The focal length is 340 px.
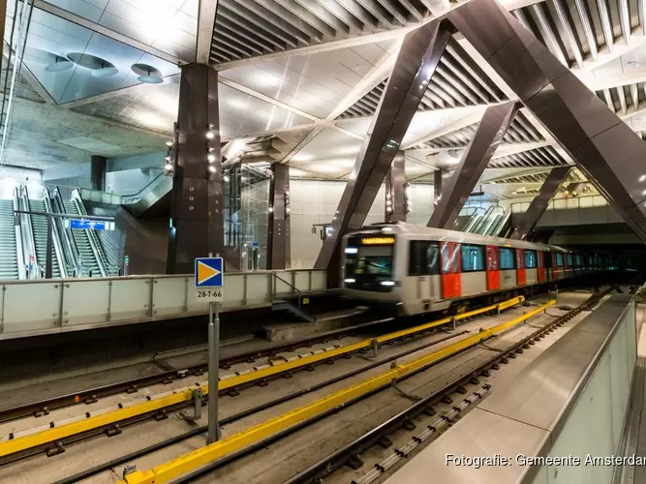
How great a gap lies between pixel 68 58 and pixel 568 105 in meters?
16.3

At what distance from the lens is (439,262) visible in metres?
10.1

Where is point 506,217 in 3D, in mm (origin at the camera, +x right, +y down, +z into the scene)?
(14925, -2022, 28950)

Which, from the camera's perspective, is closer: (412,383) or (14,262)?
(412,383)

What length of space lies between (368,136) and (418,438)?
1115 centimetres

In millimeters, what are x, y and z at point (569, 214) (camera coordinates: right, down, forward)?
(18725, -2100, 27136)

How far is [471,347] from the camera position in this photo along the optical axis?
28.5 ft

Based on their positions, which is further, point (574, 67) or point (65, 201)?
point (65, 201)

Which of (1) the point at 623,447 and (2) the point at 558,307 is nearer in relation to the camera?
(1) the point at 623,447

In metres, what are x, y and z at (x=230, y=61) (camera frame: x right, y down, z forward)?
(-3.34, -6.45, 12.12)

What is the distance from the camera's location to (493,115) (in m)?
16.7

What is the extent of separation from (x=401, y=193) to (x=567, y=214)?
14126 mm

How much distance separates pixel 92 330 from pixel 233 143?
16.9 m

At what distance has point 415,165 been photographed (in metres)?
27.8

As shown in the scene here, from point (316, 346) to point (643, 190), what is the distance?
7.92 m

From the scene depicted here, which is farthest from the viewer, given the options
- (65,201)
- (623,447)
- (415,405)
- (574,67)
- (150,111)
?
(65,201)

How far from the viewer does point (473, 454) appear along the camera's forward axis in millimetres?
2193

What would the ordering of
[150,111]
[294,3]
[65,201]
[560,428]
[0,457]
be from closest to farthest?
[560,428] → [0,457] → [294,3] → [150,111] → [65,201]

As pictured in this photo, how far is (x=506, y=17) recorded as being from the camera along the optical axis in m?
9.40

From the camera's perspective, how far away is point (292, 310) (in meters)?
10.4

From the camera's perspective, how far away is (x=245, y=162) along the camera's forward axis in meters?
25.0

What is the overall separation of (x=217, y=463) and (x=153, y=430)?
1.33 m

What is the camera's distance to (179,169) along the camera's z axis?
10915 mm
